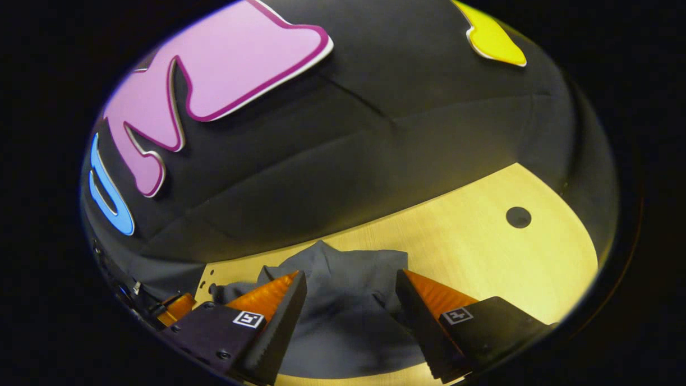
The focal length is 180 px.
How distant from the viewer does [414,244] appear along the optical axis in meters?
0.275

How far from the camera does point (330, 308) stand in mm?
231

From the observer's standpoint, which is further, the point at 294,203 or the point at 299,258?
the point at 299,258

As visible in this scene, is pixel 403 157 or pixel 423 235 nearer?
pixel 403 157

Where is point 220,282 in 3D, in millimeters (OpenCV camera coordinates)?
(-387, 314, 399)

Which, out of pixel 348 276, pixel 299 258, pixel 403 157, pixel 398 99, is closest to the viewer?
pixel 398 99

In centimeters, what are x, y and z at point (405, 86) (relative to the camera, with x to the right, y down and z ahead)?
(5.9, -11.5, 13.5)

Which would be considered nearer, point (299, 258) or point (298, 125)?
point (298, 125)

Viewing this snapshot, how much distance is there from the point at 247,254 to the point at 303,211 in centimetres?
29.2

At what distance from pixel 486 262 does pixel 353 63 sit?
31.9 cm

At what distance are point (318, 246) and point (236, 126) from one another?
28.2 centimetres

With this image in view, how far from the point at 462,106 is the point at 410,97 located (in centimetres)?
7.2

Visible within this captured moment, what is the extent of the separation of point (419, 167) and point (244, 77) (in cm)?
23.5

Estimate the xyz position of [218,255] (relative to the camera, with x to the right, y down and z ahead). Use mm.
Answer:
(-368, 205, 406)

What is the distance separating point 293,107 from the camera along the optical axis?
0.141 meters

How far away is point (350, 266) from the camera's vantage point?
0.928ft

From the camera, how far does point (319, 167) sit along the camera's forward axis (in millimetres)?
203

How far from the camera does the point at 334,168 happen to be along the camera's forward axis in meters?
0.208

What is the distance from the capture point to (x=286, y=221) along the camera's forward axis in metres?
0.285

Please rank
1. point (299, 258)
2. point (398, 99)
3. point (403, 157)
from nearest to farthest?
point (398, 99)
point (403, 157)
point (299, 258)

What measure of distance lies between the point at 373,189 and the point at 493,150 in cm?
22.4

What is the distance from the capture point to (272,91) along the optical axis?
0.124 meters

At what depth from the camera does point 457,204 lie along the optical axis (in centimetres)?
29.3
